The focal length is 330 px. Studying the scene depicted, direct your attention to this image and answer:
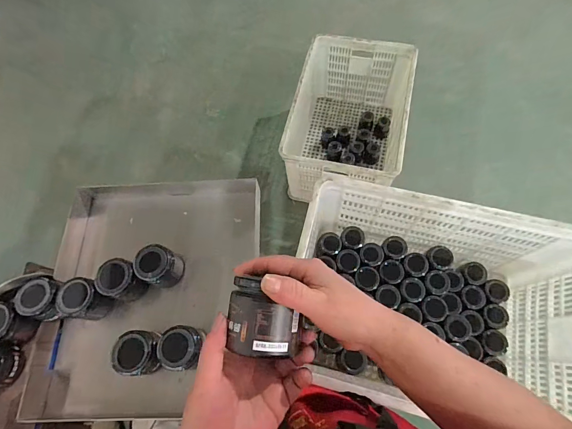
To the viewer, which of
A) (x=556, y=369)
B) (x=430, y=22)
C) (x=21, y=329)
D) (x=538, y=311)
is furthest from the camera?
(x=430, y=22)

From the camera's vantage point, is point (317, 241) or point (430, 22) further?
point (430, 22)

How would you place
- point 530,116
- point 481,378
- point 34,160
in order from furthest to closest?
1. point 34,160
2. point 530,116
3. point 481,378

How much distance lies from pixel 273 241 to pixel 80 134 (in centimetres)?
112.0

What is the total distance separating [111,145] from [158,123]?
0.827ft

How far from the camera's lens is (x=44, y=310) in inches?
22.80

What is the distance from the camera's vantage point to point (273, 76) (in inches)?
72.61

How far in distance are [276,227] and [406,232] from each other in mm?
605

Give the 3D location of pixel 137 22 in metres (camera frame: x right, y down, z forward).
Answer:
(-0.843, -1.091, 1.905)

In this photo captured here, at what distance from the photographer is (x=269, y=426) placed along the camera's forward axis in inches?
11.30

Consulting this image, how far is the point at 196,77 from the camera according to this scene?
1.821m

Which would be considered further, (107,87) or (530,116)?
(107,87)

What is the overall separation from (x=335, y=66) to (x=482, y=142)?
80.4 cm

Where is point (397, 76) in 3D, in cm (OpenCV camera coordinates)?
(45.7, -56.2, 134.8)

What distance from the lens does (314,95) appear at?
5.014ft

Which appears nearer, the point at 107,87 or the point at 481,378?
the point at 481,378

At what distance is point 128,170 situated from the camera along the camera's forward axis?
1610mm

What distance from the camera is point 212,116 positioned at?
162.2 centimetres

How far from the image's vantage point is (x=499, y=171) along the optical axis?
4.823ft

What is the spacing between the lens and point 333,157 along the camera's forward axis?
144.9 cm

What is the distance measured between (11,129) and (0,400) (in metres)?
1.493

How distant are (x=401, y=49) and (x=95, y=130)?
1.460m

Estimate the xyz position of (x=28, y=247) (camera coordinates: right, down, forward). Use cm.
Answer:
(-109.0, 14.0, 143.0)
